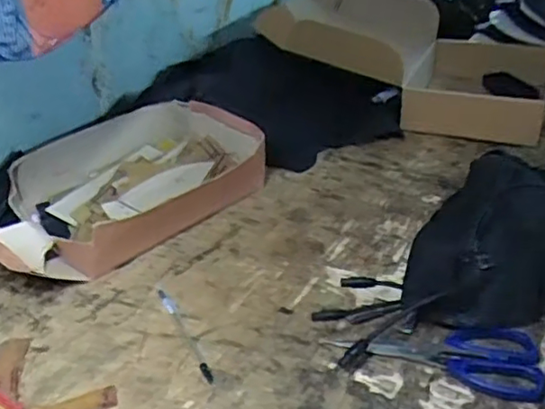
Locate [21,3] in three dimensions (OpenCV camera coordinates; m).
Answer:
(-0.210, -0.169, 0.510)

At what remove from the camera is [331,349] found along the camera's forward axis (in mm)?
597

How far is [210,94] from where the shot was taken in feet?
3.247

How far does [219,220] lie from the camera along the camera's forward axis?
0.790m

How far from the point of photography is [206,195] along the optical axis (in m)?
0.727

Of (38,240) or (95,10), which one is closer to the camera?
(95,10)

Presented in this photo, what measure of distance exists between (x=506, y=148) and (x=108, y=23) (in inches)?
23.82

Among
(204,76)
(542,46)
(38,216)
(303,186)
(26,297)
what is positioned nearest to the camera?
(26,297)

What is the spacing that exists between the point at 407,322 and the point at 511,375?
101 mm

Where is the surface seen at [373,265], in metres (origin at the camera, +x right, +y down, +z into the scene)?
(0.115, 0.069, 0.713)

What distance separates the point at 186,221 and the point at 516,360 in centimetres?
38.5

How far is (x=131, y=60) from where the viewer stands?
928 mm

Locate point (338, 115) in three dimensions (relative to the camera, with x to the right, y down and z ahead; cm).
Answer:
(10.6, -14.3, 100.7)

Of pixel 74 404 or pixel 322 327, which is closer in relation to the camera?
pixel 74 404

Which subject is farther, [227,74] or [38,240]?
[227,74]

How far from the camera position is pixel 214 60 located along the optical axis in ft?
3.278

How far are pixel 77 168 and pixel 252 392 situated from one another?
0.434 meters

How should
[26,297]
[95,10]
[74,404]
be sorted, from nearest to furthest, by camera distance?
1. [74,404]
2. [95,10]
3. [26,297]

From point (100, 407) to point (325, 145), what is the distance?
55.3 cm

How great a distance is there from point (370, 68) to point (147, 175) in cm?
41.6

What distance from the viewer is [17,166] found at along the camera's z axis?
72.8cm

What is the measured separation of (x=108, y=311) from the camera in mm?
642

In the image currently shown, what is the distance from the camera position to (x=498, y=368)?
57.2 centimetres
